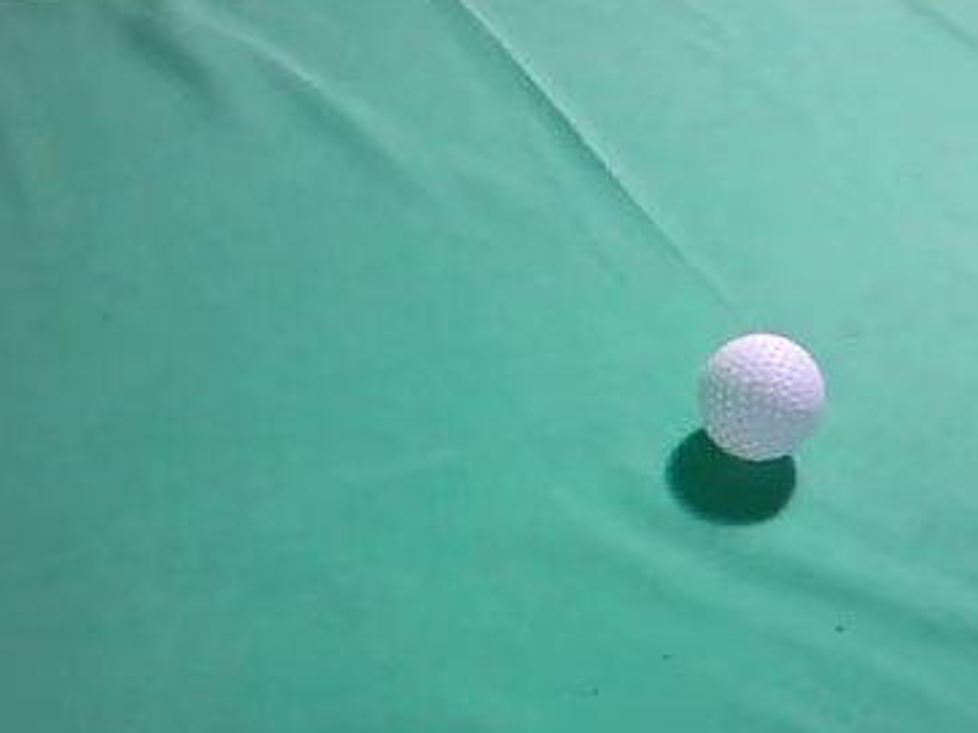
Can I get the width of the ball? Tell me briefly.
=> Best guess: 3.8 cm.
